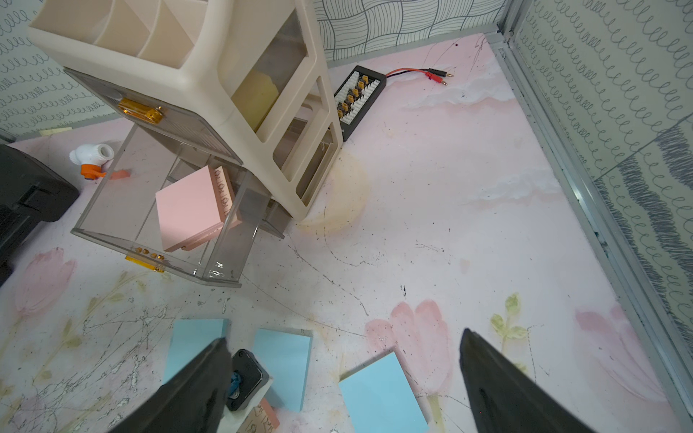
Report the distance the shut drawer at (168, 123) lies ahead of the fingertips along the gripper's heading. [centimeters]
18.1 centimeters more.
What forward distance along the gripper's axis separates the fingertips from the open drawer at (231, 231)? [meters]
Around 0.145 meters to go.
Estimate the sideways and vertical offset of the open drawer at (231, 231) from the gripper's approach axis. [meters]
You'd move 0.113 meters to the left and 0.037 meters down.
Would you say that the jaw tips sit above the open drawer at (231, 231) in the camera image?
No.
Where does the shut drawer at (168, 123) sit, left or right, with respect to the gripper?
That's left.
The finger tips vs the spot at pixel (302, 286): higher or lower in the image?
In the image, the finger tips appear lower than the spot at pixel (302, 286).
